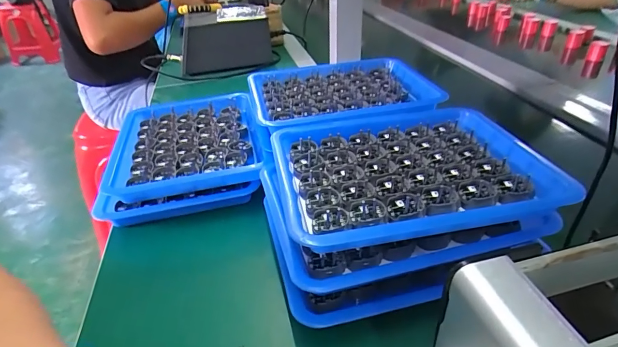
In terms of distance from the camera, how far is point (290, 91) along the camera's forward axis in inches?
19.32

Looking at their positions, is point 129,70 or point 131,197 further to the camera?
point 129,70

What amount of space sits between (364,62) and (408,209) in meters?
0.299

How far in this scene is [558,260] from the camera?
0.496 ft

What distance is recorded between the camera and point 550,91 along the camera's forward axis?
0.690 metres

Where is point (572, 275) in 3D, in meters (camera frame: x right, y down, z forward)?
(0.109, 0.042, 0.158)

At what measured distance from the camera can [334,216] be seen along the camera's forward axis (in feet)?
0.943

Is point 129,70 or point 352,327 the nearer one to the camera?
point 352,327

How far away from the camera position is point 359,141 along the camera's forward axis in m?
0.378

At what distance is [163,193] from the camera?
0.385 metres

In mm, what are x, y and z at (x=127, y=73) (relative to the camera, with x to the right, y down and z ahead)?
(-494, -273, 1043)

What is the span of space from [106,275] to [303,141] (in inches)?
9.33

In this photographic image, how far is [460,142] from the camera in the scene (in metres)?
0.364

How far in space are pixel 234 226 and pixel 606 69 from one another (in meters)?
0.817

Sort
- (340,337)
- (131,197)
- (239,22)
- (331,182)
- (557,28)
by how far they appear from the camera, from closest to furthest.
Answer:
(340,337)
(331,182)
(131,197)
(239,22)
(557,28)

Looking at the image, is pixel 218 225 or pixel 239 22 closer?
pixel 218 225

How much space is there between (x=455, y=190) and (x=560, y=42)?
0.863m

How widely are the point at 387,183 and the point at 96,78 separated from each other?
3.253ft

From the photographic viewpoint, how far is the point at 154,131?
0.496 meters

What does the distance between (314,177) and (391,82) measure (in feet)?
0.707

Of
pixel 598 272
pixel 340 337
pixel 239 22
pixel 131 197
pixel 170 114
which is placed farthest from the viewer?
pixel 239 22

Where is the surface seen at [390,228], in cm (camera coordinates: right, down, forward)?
(5.4, 3.6, 25.2)

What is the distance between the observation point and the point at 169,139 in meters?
0.474
